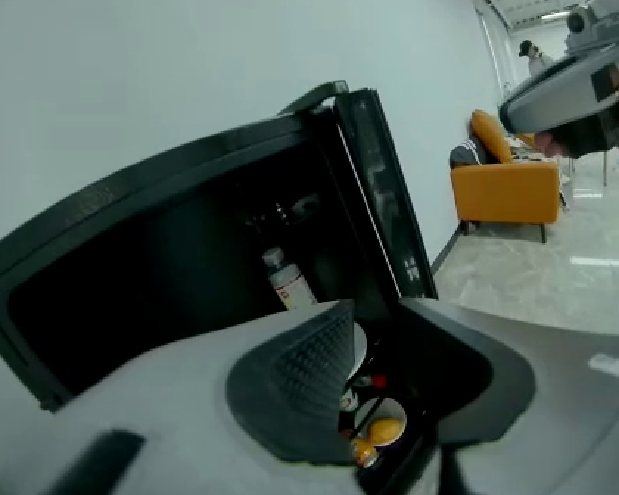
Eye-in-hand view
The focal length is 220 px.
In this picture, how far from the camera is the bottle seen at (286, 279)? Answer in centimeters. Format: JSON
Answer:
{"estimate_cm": 44.3}
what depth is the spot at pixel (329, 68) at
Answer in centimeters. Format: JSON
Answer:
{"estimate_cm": 63.1}
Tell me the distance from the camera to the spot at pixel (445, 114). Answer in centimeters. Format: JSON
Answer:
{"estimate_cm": 110.2}
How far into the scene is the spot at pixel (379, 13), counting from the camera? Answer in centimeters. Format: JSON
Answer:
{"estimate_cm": 66.3}
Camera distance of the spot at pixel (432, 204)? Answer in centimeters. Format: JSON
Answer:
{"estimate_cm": 113.9}
